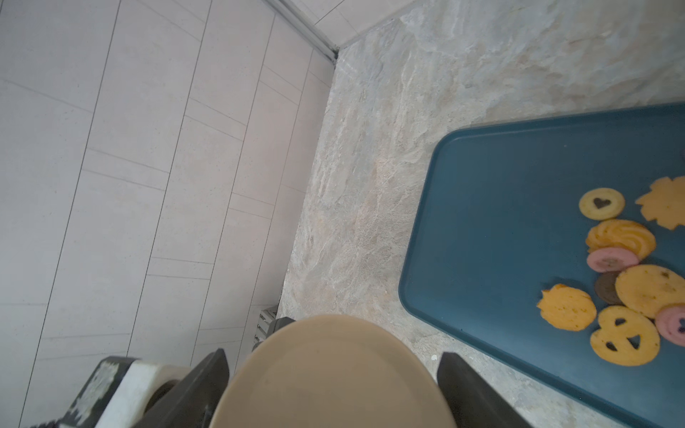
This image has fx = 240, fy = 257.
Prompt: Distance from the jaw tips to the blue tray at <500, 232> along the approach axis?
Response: 21.2 cm.

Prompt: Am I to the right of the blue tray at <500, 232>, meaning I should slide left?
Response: Nope.

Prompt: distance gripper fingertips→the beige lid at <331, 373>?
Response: 1.6 cm.

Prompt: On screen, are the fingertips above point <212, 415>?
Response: Yep.

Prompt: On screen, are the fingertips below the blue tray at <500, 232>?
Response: Yep.

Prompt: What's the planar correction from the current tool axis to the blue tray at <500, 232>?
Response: 21.5 cm right, then 5.6 cm down.

